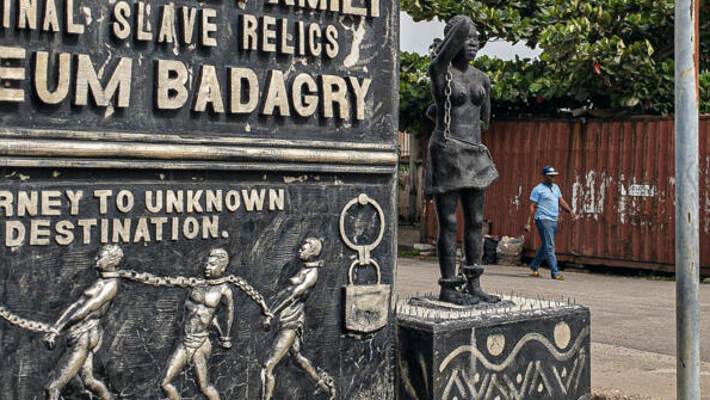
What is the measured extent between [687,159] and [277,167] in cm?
179

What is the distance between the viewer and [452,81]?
4192 mm

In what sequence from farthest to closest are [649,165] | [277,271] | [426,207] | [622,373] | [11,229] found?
[426,207]
[649,165]
[622,373]
[277,271]
[11,229]

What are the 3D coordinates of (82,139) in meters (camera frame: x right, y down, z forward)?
(-0.84, -0.19, 3.21)

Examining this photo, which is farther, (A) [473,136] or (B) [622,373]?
(B) [622,373]

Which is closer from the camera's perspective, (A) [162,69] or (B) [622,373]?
(A) [162,69]

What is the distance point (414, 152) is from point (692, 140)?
13.2 metres

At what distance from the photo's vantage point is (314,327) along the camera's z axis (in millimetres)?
3738

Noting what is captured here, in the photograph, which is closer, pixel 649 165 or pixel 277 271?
pixel 277 271

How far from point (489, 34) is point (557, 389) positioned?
1176 centimetres

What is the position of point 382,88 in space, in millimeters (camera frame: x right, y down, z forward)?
(114, -443, 3969)

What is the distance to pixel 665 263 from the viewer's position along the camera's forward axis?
13.7 metres

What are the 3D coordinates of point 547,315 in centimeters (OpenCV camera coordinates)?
(81, 49, 413)

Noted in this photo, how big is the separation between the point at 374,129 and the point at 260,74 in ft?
1.78

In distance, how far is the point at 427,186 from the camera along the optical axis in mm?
4417

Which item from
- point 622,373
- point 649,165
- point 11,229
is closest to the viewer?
point 11,229

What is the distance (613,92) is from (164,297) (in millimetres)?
12094

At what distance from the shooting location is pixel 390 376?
3945 millimetres

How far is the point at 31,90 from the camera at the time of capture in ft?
10.3

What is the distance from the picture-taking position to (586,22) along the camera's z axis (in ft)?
46.6

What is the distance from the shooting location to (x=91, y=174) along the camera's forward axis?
3.25 metres

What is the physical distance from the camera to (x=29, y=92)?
3.14 m

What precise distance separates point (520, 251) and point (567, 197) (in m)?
1.10
